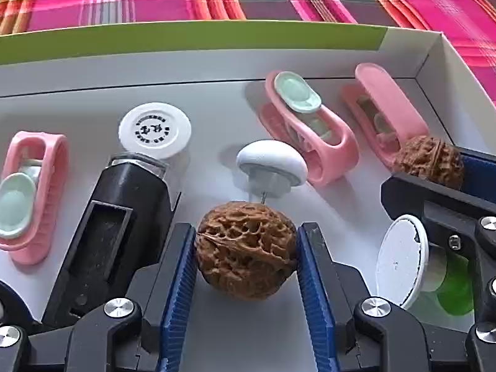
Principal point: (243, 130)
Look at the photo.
- Report x, y, z in meters for the white knob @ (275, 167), relative to the camera, with axes x right, y down, z forward.
= 0.010, 0.010, 0.132
- in camera coordinates (x right, y down, z forward), what is the position of the walnut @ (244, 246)? use meters.
= 0.000, 0.030, 0.103
